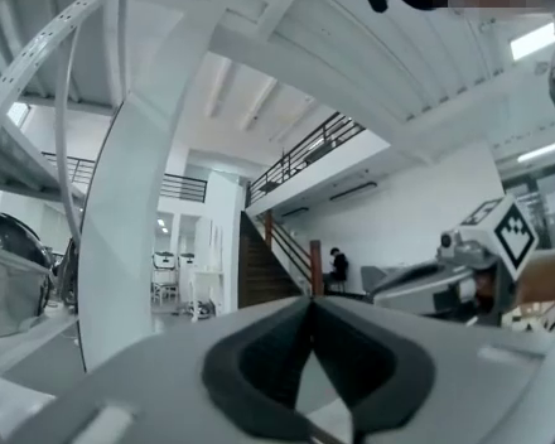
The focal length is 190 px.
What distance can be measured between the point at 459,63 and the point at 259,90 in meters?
5.704

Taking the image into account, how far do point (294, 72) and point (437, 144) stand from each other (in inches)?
102.22

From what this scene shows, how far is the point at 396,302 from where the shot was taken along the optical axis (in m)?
0.150

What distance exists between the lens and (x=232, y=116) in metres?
6.625

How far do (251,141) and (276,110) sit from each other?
1849 millimetres

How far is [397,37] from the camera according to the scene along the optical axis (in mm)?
938

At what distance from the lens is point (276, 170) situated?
6.021 m

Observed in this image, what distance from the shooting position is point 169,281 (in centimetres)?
397.8

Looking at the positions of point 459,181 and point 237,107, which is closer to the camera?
point 459,181

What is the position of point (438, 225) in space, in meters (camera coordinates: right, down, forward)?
(2.709, 0.106, 2.567)

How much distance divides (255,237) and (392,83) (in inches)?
184.48

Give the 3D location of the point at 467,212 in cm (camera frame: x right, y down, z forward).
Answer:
(297.3, -8.6, 214.2)

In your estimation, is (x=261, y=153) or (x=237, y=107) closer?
(x=237, y=107)

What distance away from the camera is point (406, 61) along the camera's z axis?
44.64 inches

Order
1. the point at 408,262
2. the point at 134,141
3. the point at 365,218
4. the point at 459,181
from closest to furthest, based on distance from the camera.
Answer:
1. the point at 134,141
2. the point at 459,181
3. the point at 408,262
4. the point at 365,218

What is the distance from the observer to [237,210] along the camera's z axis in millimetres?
2847

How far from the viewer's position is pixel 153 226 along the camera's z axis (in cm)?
74.4

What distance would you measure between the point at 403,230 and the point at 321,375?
2.943 metres

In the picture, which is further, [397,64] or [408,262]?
[408,262]

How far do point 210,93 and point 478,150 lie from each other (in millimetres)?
7362

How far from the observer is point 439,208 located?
2557 mm

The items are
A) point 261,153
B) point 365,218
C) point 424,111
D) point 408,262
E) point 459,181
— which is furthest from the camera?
point 261,153

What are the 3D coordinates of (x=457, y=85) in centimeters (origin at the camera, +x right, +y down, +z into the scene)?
(189.1, -145.7, 118.4)
